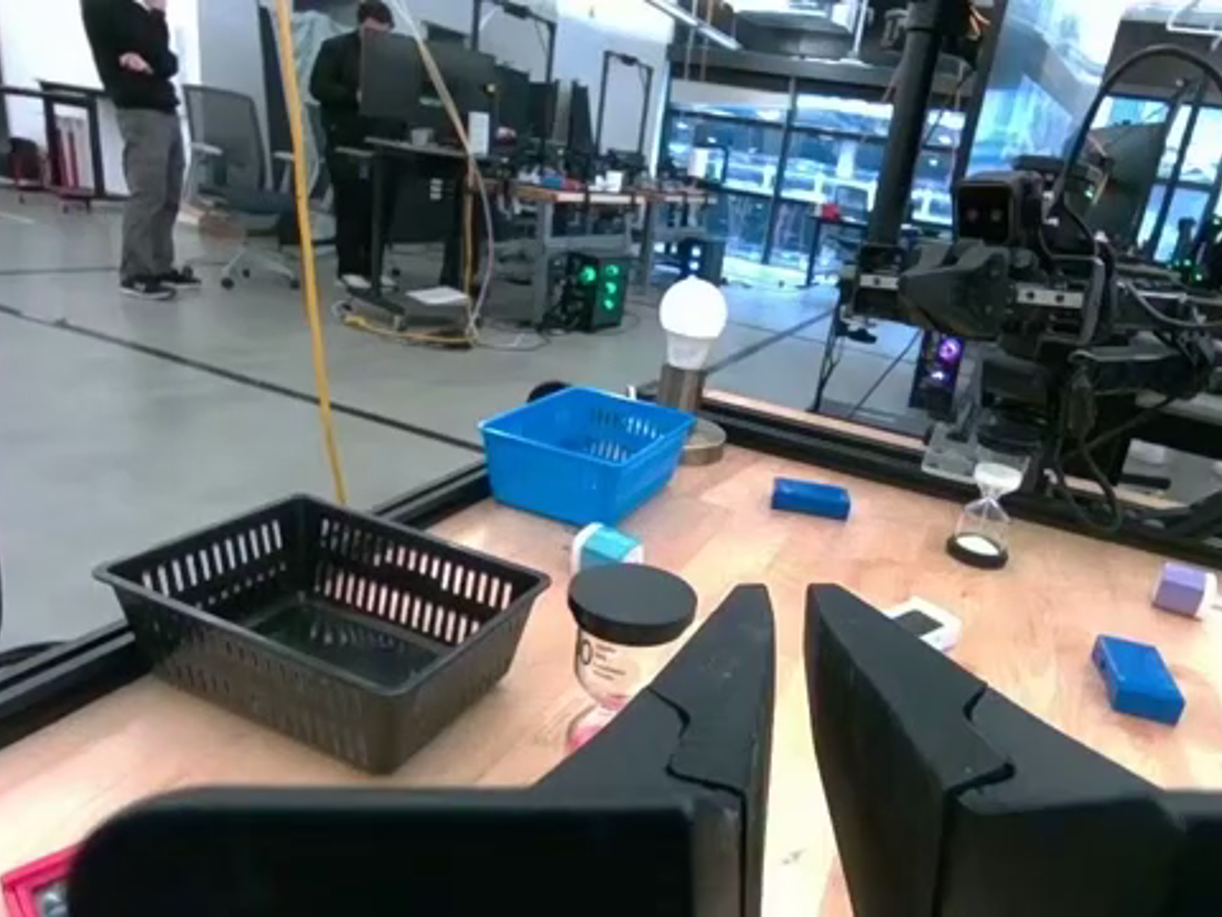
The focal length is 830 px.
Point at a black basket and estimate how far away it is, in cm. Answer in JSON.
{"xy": [332, 622], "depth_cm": 41.2}
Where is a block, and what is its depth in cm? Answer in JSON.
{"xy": [1141, 689], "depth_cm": 44.2}
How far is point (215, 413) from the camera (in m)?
2.670
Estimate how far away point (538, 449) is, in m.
0.547
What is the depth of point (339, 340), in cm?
361.1
